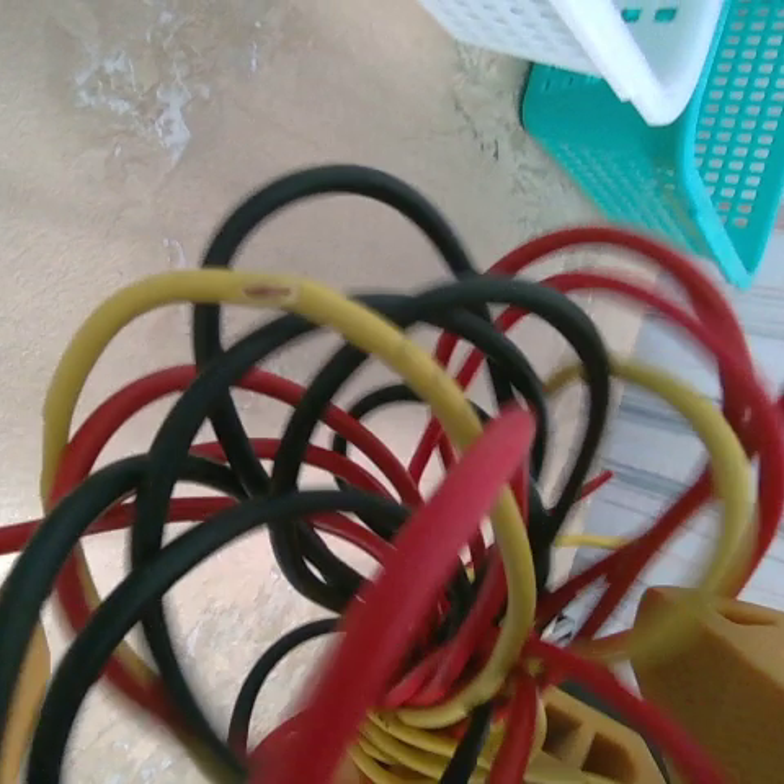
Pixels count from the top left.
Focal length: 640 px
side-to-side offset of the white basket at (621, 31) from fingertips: Right by 0.094 meters
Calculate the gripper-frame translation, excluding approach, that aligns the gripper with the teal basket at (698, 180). Right by 0.180 meters; up by 0.028 meters
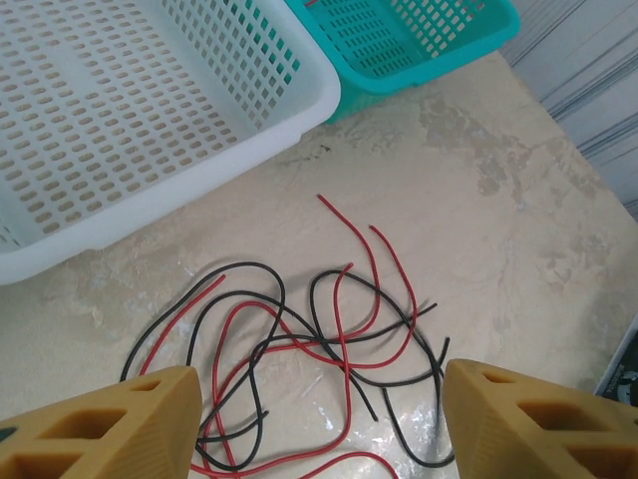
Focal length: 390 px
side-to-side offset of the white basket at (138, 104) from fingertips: Left by 0.153 meters
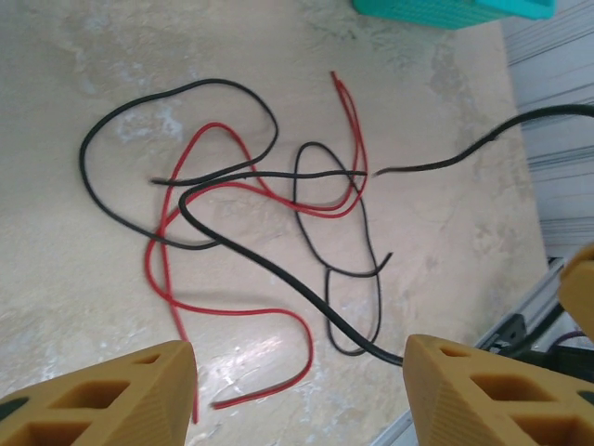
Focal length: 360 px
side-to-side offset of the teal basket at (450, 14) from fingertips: Right by 0.163 meters
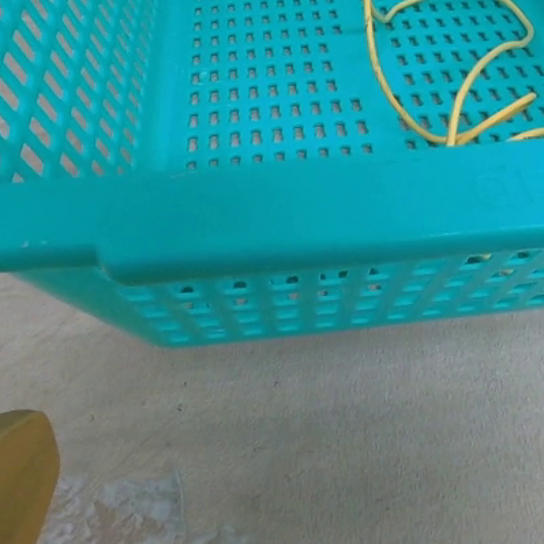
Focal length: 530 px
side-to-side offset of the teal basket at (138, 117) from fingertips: Left by 0.071 meters
